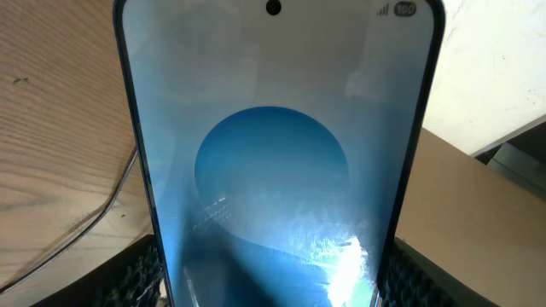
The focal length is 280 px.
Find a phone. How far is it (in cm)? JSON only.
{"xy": [277, 85], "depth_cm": 7.2}
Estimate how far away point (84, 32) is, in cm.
19.3
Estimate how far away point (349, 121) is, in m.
0.074
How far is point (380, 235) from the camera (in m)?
0.085
